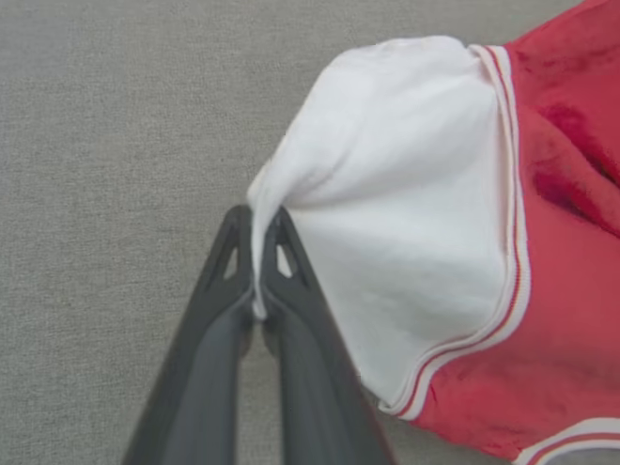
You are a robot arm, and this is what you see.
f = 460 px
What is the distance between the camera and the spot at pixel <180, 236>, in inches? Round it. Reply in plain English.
Measured from the camera, the spot at pixel <180, 236> is 10 inches away.
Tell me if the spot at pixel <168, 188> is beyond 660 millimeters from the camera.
no
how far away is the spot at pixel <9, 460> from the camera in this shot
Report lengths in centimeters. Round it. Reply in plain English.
The camera sees the spot at pixel <9, 460> at a depth of 20 centimeters.
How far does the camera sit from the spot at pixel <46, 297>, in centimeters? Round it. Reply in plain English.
The distance from the camera to the spot at pixel <46, 297> is 23 centimeters.
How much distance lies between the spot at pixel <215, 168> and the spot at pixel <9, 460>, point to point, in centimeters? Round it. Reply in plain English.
The Euclidean distance from the spot at pixel <215, 168> to the spot at pixel <9, 460> measures 19 centimeters.
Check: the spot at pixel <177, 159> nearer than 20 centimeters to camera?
no
